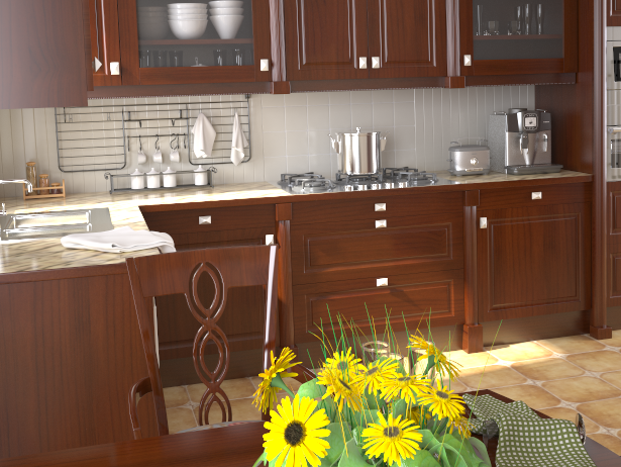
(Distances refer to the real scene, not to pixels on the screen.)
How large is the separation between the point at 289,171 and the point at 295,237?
2.08ft

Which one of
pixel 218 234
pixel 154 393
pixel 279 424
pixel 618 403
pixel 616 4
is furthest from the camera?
pixel 616 4

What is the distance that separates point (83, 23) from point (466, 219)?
223 cm

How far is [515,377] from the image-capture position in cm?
389

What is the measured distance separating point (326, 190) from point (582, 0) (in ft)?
5.21

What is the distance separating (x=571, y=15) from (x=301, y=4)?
1.37 metres

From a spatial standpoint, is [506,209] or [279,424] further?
[506,209]

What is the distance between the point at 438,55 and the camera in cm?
415

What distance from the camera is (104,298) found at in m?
2.58

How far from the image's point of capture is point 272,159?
177 inches

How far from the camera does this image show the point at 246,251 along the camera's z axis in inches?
80.8

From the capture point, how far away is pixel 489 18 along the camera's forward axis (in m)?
4.18

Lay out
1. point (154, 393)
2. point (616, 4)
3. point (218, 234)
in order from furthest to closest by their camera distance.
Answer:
point (616, 4) > point (218, 234) > point (154, 393)

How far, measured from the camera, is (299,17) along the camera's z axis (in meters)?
3.97

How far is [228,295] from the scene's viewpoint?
3959 millimetres

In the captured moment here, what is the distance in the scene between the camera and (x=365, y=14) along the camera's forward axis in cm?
403

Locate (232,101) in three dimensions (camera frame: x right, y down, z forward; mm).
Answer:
(-381, -647, 4377)

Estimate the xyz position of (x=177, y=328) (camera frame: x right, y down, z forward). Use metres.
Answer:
(-0.57, 0.40, 3.93)

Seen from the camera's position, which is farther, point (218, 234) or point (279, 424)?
point (218, 234)

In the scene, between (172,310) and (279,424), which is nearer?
(279,424)

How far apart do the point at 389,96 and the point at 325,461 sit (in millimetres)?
3721

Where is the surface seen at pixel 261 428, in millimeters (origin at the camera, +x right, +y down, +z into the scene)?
(-78, 311, 1469)

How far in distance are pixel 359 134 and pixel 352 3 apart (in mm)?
610
